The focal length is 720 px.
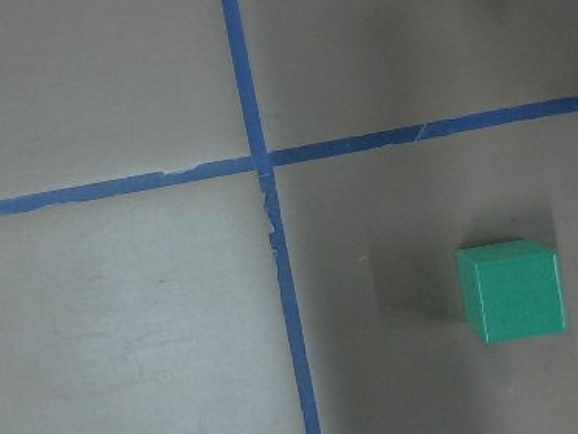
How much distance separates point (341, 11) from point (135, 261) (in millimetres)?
205

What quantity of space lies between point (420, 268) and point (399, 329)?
42 millimetres

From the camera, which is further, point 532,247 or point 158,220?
point 158,220

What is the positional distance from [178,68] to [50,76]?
0.080 m

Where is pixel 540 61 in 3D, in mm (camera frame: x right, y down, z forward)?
(159, -99, 449)

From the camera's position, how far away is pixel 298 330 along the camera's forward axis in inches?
18.51

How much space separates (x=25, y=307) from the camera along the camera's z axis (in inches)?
18.44

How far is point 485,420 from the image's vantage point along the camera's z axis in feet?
1.566

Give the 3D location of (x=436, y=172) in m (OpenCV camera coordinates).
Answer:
(0.094, -0.028, 0.457)

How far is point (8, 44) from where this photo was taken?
0.448 meters

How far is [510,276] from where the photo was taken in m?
0.413

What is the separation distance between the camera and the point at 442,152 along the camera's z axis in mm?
456

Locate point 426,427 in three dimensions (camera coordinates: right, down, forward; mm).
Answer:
(92, 140, 478)

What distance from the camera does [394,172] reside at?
0.457m

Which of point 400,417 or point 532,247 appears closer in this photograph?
point 532,247

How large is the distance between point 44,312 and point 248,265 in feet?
0.442

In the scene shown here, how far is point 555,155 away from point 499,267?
9.5cm

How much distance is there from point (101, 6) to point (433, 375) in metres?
0.316

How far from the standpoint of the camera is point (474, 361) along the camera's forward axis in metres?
0.472

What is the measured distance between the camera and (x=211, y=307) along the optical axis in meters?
0.468
